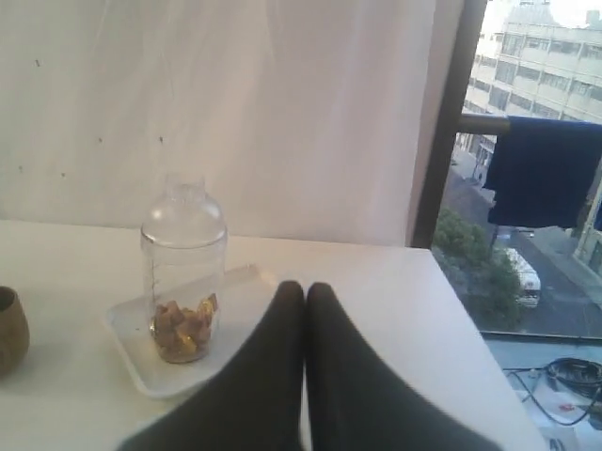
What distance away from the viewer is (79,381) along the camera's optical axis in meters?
0.486

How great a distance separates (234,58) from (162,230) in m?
0.352

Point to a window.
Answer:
(470, 268)

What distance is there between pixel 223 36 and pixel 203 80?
0.238 ft

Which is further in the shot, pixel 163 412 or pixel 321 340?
pixel 163 412

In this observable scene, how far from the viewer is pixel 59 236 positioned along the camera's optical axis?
775mm

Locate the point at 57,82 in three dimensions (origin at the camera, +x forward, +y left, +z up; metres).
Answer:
(0.722, 0.374, 0.190)

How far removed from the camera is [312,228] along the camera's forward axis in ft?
2.669

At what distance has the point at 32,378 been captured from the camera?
487mm

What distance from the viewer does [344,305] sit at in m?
0.650

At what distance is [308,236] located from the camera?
81.9cm

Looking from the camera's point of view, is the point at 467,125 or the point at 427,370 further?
the point at 467,125

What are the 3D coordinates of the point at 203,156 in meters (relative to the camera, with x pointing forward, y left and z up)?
(0.764, 0.159, 0.080)

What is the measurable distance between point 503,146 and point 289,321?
1.327 metres

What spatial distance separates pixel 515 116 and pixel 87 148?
1047mm

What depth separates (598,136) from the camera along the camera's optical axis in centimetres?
126.9

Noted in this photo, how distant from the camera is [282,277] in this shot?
0.704 meters

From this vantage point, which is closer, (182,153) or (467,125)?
(182,153)
